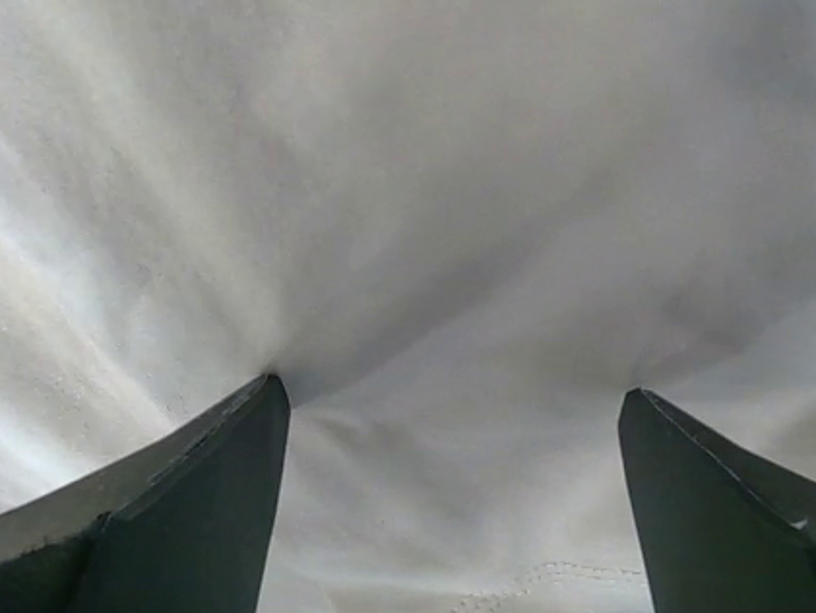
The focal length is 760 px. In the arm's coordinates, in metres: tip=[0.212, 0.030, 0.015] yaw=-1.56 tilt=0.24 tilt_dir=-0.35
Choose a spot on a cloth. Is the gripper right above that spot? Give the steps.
Cloth: pixel (409, 63)
Spot straight below the gripper: (443, 394)
Offset right in the image ~ -0.003 m
Offset up in the image ~ 0.064 m
Image right, in the arm's axes = (cos(yaw), sin(yaw)) = (cos(-1.56), sin(-1.56)) = (0.011, -1.000)
Image up, in the arm's axes = (-sin(yaw), cos(yaw)) = (1.000, 0.011)
Move = offset right * image right + offset up * image up = -0.003 * (0.011, -1.000) + 0.064 * (1.000, 0.011) = (0.064, 0.004) m
Goal = tip + move = (0.212, 0.030) + (0.064, 0.004) = (0.276, 0.034) m
Length of the move = sqrt(0.064**2 + 0.004**2) = 0.064 m
Lined up (within 0.02 m)? 0.064 >= 0.02, so no
